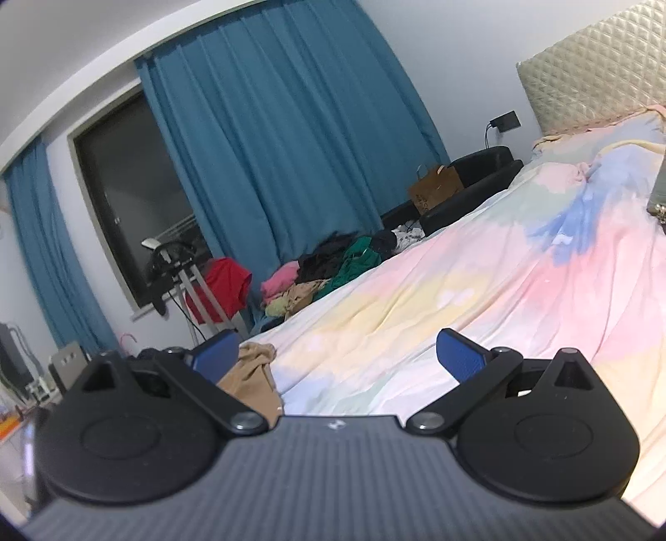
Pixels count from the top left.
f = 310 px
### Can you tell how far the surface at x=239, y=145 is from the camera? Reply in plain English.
The distance from the camera to the surface at x=239, y=145 is 175.4 cm.

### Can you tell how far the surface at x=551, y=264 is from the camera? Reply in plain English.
The distance from the camera to the surface at x=551, y=264 is 41.9 cm.

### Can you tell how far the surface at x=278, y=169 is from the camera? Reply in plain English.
The distance from the camera to the surface at x=278, y=169 is 179.8 cm.

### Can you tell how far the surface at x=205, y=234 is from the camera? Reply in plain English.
The distance from the camera to the surface at x=205, y=234 is 173.9 cm.

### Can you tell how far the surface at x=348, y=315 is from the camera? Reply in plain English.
The distance from the camera to the surface at x=348, y=315 is 63.4 cm.

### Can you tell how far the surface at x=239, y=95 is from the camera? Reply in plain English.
The distance from the camera to the surface at x=239, y=95 is 169.2 cm.

